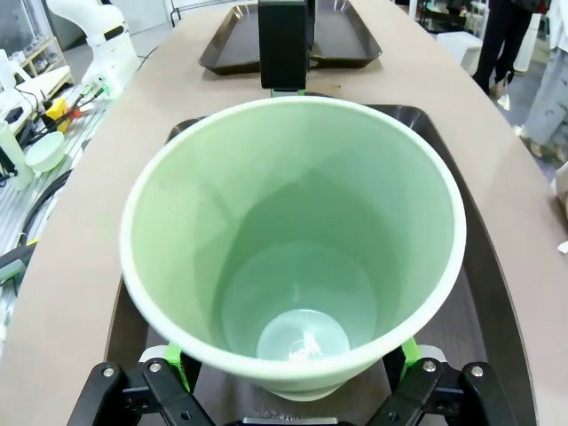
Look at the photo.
* **sensor-to-spot at <350, 405> distance:** 180 mm
* **extra camera distance the spot at <496, 82> compared to the spot at <209, 402>:** 1699 mm
* **range to the spot at <218, 39>:** 523 mm
* **the spot at <36, 267> observed depth:** 266 mm
* **direct distance the spot at <36, 267>–the spot at <209, 402>:** 239 mm
* **distant one of the spot at <170, 102>, the spot at <82, 271>:** the spot at <170, 102>
